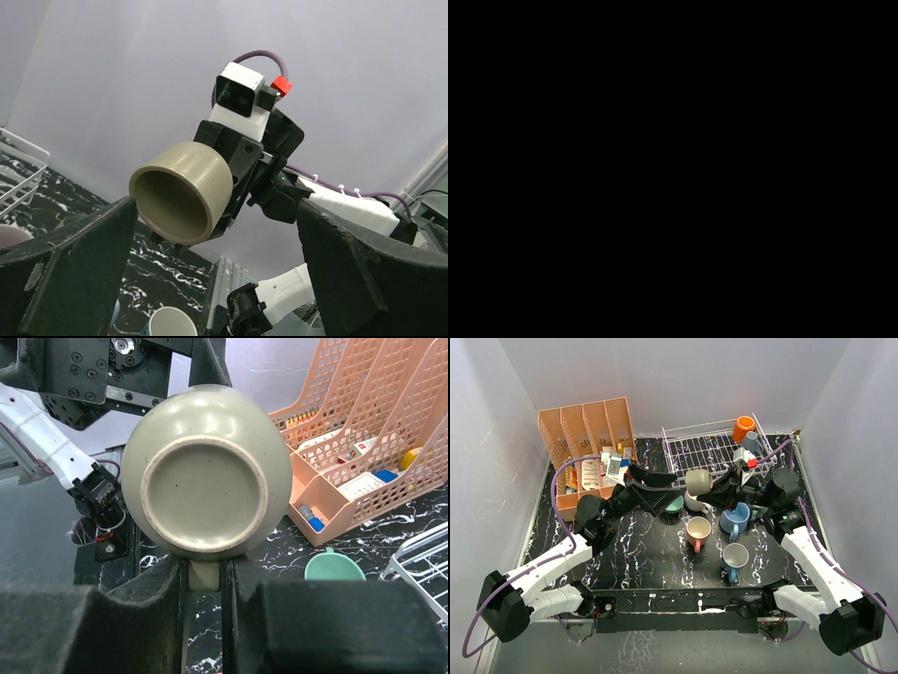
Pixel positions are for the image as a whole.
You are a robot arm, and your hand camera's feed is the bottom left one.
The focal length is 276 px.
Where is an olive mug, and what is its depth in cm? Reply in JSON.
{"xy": [206, 471], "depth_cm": 8.5}
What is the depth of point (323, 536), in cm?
49.2
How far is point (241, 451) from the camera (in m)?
0.081
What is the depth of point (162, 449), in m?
0.079
